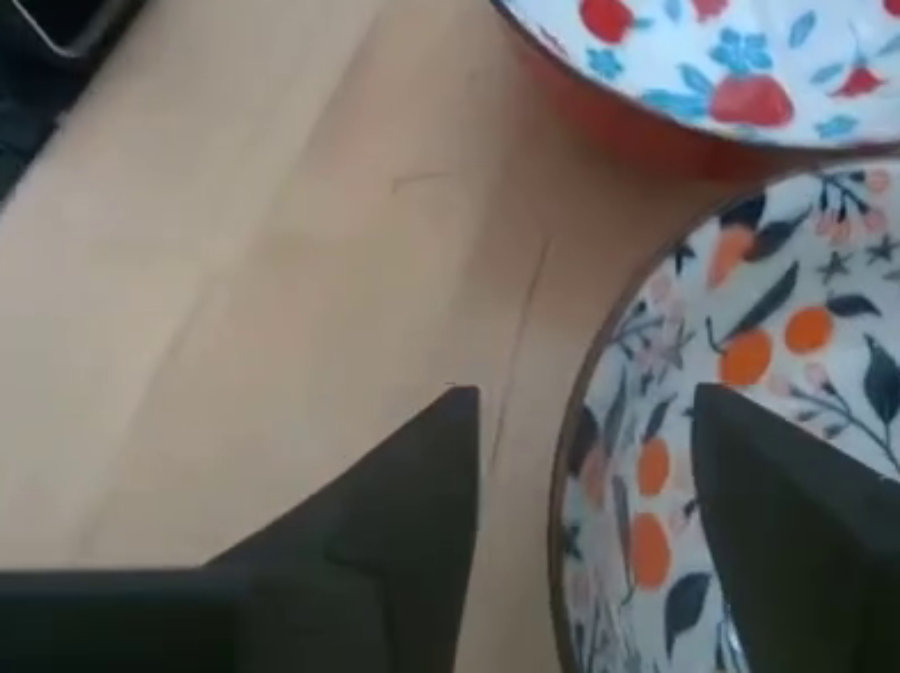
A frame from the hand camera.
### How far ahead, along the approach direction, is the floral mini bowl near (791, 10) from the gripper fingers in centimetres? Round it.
11 cm

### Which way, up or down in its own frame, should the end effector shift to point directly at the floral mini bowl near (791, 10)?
up

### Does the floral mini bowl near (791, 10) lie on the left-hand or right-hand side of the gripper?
right

